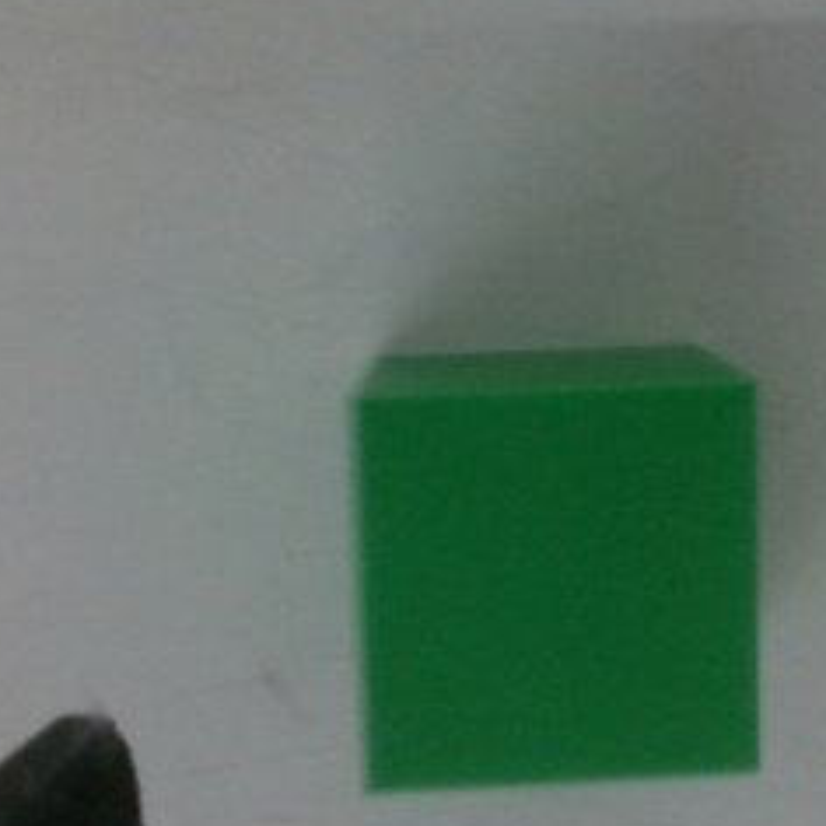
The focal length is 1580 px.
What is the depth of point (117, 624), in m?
0.24
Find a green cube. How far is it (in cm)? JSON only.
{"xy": [558, 568], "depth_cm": 19.9}
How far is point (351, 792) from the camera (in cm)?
24.9
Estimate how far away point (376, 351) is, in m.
0.24
